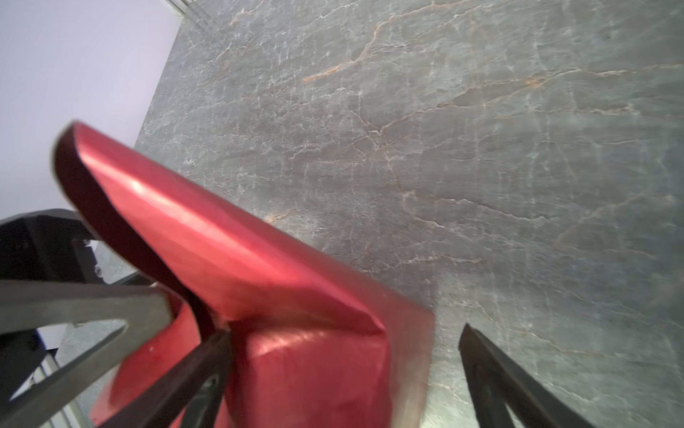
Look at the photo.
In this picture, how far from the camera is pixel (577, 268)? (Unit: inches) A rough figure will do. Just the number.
6
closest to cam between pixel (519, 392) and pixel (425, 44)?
pixel (519, 392)
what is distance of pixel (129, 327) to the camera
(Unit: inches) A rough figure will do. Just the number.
4
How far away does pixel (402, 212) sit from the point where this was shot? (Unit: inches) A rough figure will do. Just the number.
8
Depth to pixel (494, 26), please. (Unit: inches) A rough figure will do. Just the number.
8
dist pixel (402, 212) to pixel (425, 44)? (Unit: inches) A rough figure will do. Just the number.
6
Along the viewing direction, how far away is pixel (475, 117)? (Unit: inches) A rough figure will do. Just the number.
8
